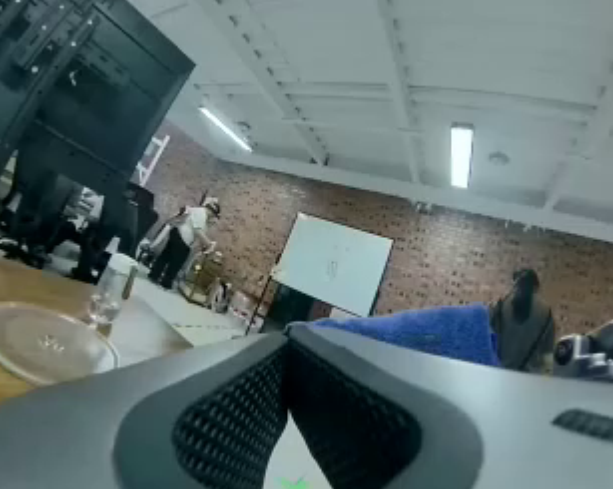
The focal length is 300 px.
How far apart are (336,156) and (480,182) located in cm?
206.5

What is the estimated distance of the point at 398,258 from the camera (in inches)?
150.46

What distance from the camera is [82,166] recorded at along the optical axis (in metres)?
0.869

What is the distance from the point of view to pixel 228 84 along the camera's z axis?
11.267 ft

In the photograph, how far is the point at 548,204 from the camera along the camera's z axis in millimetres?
3231

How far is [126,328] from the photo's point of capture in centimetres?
67.5

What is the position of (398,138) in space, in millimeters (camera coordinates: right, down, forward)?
(1127, -1246, 3419)

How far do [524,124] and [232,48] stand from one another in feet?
9.540

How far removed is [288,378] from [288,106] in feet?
12.247

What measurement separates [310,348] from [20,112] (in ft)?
3.363

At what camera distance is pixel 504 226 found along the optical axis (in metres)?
3.522

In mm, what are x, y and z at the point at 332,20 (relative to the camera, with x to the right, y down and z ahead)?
(238, -1779, 2007)

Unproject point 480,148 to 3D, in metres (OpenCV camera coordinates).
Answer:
(1.922, -0.982, 2.966)

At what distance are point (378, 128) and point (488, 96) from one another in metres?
1.277

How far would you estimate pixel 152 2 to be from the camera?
7.259 feet

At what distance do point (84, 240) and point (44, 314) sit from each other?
7.945 ft

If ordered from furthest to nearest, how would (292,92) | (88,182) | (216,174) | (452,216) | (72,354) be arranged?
(216,174)
(452,216)
(292,92)
(88,182)
(72,354)

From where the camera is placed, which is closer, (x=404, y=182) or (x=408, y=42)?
(x=408, y=42)

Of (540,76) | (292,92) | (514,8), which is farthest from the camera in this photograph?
(292,92)

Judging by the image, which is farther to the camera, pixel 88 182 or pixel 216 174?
pixel 216 174

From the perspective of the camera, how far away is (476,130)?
8.924 ft

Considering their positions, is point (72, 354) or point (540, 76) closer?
point (72, 354)

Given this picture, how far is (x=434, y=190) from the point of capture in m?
3.852
